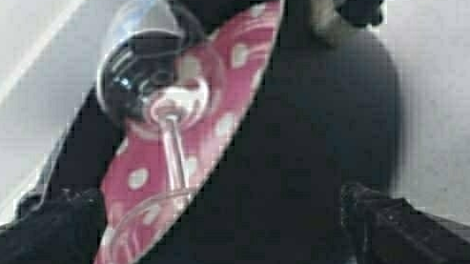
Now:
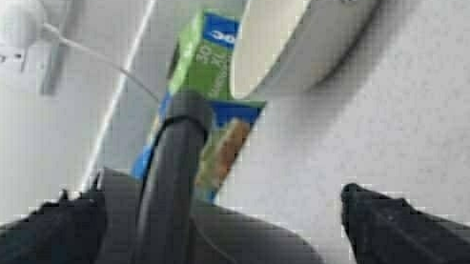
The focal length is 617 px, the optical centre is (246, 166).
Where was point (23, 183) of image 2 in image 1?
[15, 11]
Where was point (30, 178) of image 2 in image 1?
[24, 7]
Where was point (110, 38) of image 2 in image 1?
out of view
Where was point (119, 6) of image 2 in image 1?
out of view
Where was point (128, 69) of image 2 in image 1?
out of view
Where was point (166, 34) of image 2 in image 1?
out of view
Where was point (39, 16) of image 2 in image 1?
out of view
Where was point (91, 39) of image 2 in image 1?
out of view
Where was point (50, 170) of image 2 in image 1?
[47, 3]
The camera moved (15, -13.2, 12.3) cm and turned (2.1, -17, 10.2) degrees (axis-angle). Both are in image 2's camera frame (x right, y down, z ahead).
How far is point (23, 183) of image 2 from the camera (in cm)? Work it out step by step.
Match in image 1: (15, 11)
Lens distortion: small
With the camera's turn undone = (15, 11) rotated by (-2.1, 17, -10.2) degrees = (188, 69)
Shift in x = 188 - 23 = 165 px
Pixels from centre = 188 - 246 = -58 px
Depth = (focal length * move right - pixels from centre * move ahead) / shift = (617 * 15 - (-58) * 12.3) / 165 = (9255 - (-713.4)) / 165 = 9968.4 / 165 = 60.4 cm
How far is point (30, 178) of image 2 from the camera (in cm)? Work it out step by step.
Match in image 1: (24, 7)
Lens distortion: small
With the camera's turn undone = (24, 7) rotated by (-2.1, 17, -10.2) degrees = (195, 63)
Shift in x = 195 - 30 = 165 px
Pixels from centre = 195 - 246 = -51 px
Depth = (focal length * move right - pixels from centre * move ahead) / shift = (617 * 15 - (-51) * 12.3) / 165 = (9255 - (-627.3)) / 165 = 9882.3 / 165 = 59.9 cm
